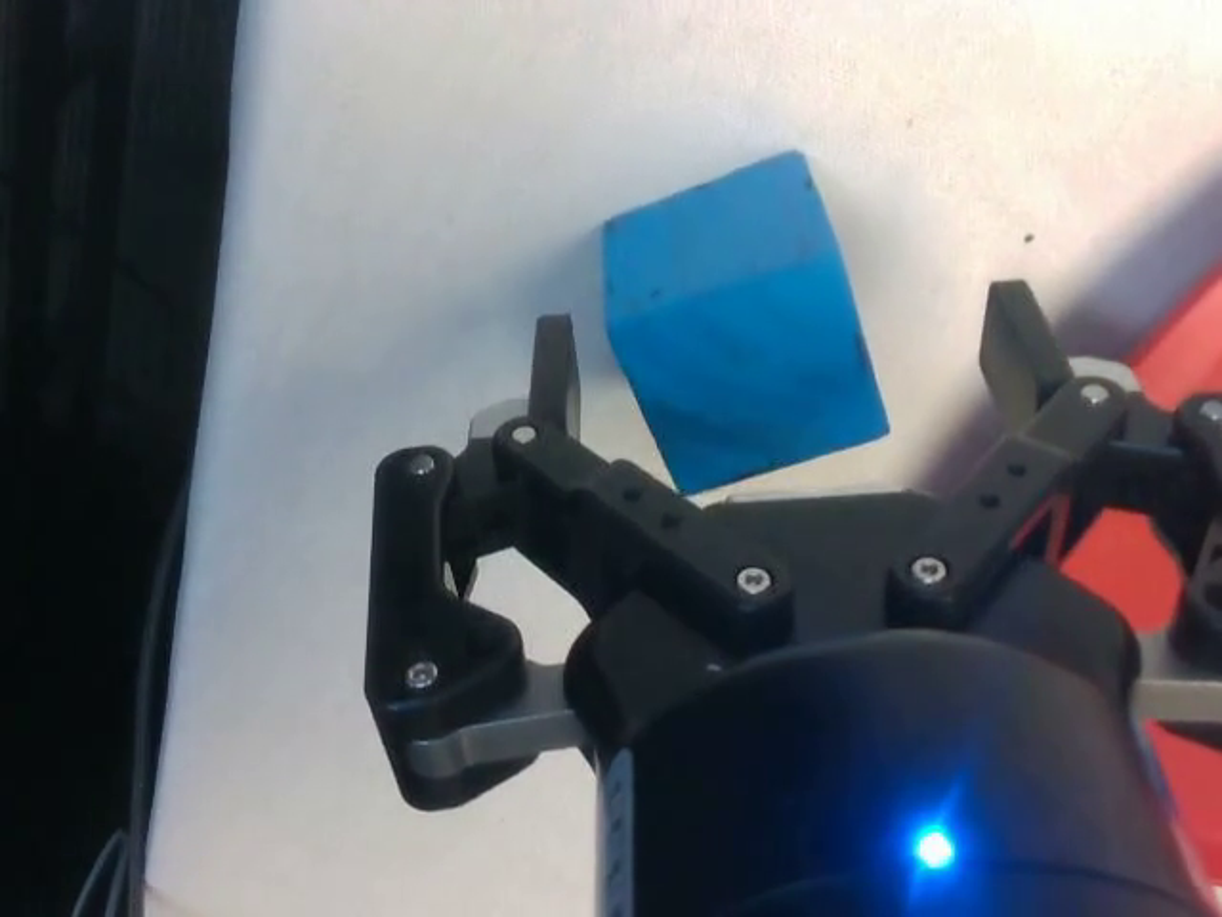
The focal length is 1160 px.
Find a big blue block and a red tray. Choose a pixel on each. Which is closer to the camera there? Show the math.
Big blue block: at (732, 314), depth ≈ 23.5 cm
Red tray: at (1121, 562), depth ≈ 34.2 cm
Depths: 23.5 < 34.2
Answer: big blue block
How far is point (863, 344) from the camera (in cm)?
23.9
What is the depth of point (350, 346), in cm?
29.6
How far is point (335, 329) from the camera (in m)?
0.29
